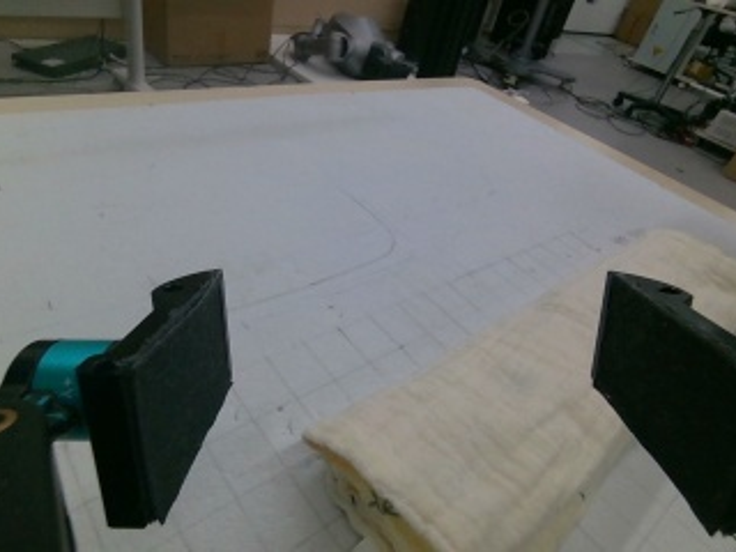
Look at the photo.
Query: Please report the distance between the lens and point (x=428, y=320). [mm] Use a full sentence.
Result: The distance between the lens and point (x=428, y=320) is 258mm.
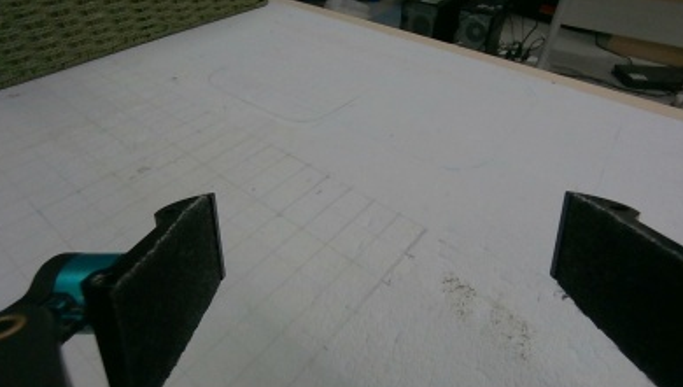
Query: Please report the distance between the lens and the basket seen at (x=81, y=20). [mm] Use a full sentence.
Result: The distance between the lens and the basket seen at (x=81, y=20) is 381mm.
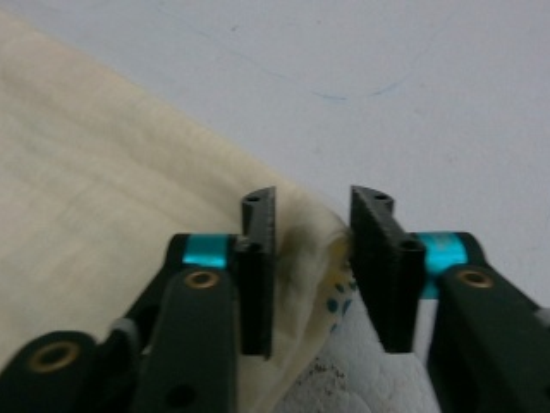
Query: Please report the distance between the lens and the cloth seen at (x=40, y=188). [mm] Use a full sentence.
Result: The distance between the lens and the cloth seen at (x=40, y=188) is 110mm.
